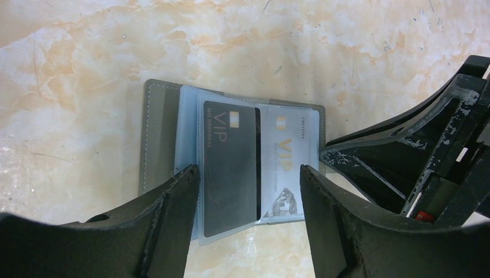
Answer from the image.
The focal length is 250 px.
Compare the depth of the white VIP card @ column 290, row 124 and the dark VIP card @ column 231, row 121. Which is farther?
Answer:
white VIP card
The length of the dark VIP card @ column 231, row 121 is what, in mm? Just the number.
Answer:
83
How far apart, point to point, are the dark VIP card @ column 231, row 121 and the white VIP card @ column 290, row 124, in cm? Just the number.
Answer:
5.7
